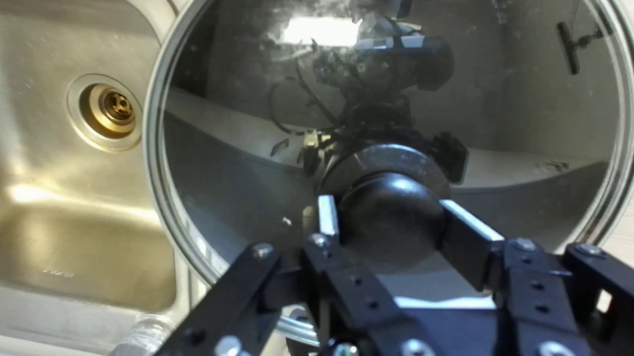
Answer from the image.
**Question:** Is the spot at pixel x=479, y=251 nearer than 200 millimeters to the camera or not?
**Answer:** Yes

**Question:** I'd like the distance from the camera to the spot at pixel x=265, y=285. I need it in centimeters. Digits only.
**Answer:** 10.4

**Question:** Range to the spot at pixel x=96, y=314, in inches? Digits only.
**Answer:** 18.6

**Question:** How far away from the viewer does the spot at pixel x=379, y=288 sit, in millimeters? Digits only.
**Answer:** 94

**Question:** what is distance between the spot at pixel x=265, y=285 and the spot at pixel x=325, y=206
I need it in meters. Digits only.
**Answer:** 0.056

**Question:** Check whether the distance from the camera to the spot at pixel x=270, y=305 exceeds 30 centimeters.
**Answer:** No

